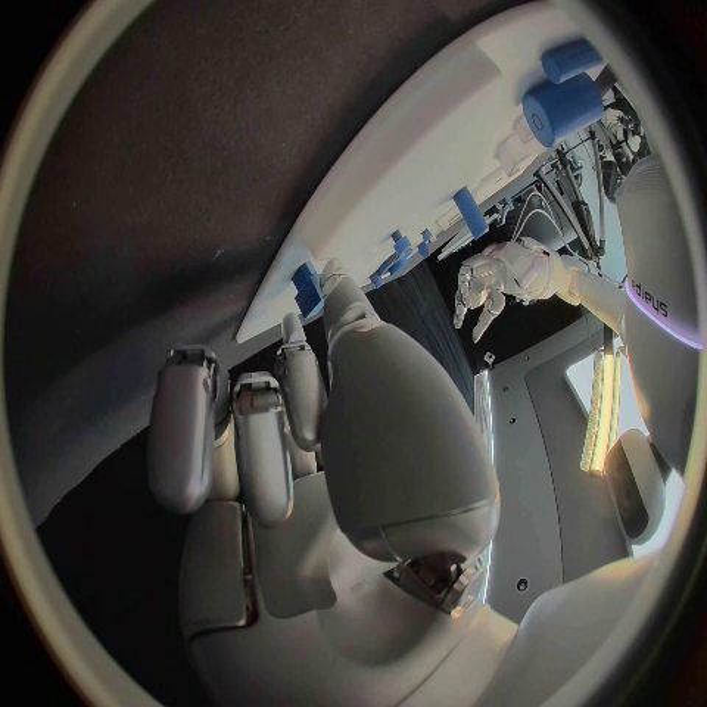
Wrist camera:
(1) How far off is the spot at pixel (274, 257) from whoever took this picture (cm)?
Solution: 11.5 centimetres.
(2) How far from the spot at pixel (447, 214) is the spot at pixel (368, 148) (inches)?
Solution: My estimate is 7.6 inches.
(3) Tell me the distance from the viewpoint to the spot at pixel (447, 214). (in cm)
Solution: Close to 20.5 centimetres.
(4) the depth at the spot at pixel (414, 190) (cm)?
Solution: The camera is 9.8 centimetres from the spot at pixel (414, 190).
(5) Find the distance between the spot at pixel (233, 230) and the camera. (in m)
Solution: The spot at pixel (233, 230) sits about 0.072 metres away.
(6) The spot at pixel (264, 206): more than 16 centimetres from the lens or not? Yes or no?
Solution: no
